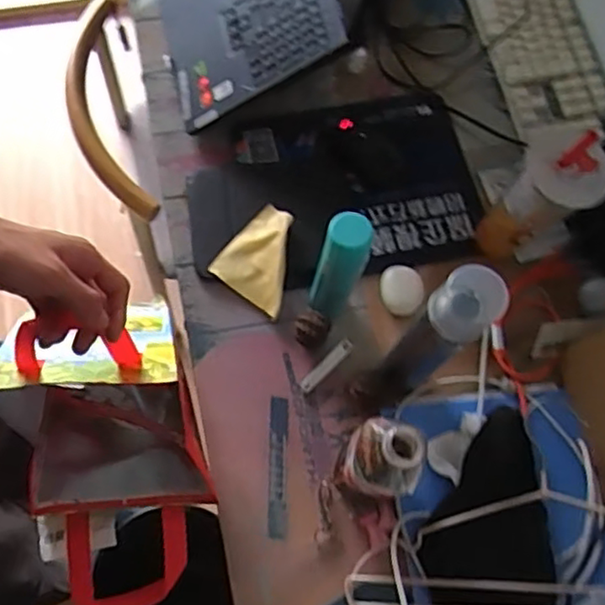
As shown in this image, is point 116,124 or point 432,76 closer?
point 432,76

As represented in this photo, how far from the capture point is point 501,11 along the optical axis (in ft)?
3.07

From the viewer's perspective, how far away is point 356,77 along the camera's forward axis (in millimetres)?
920

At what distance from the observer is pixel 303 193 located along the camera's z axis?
82.8 centimetres

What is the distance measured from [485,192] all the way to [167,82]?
449 mm

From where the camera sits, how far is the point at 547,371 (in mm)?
786

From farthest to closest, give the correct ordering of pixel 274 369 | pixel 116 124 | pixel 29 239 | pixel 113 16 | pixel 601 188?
pixel 116 124
pixel 113 16
pixel 274 369
pixel 601 188
pixel 29 239

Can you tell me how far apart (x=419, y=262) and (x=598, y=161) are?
0.23 m

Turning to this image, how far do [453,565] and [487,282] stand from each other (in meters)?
0.36

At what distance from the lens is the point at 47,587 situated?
85.5 centimetres

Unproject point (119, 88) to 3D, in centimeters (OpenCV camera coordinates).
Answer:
(-33.5, -39.0, 118.7)

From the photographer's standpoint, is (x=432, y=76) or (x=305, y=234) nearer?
(x=305, y=234)

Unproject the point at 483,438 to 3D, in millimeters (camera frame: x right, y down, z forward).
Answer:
(194, 146, 716)

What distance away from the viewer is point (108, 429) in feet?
2.82

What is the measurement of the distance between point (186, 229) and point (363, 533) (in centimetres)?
41.5

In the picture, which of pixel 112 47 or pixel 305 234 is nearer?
pixel 305 234

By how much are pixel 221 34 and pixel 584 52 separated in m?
0.48

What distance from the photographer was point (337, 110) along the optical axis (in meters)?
0.89

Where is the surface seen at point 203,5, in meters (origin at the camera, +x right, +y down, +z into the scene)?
(-0.135, -0.401, 0.886)

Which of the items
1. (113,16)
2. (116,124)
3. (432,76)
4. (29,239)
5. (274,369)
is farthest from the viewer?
(116,124)

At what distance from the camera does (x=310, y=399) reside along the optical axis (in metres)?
0.75

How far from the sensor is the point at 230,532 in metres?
0.71

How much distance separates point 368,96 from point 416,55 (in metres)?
0.11
